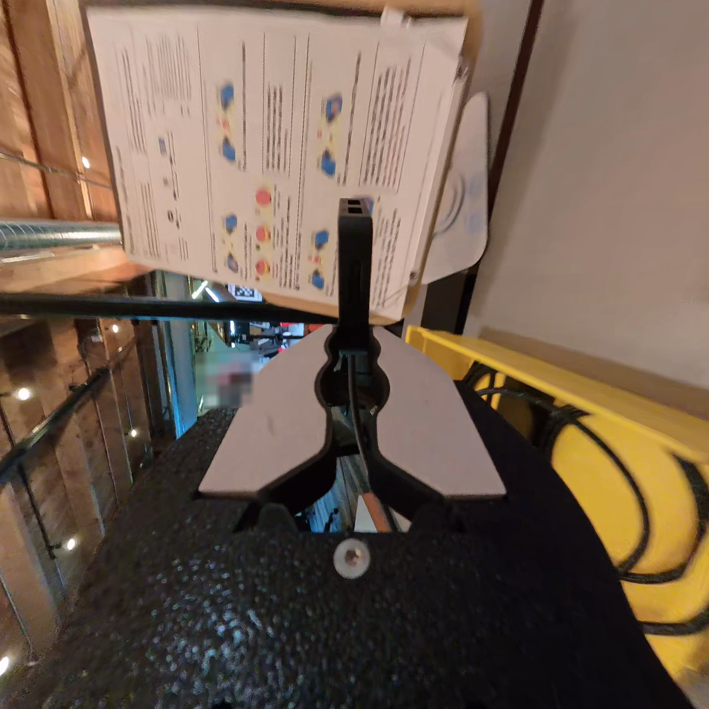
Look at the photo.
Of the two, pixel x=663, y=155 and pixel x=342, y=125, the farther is pixel x=342, y=125.
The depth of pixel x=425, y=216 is 332 mm.
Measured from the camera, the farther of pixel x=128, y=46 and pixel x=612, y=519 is pixel x=128, y=46.
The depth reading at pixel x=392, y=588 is 46 mm.
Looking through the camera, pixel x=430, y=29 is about 277 mm away.
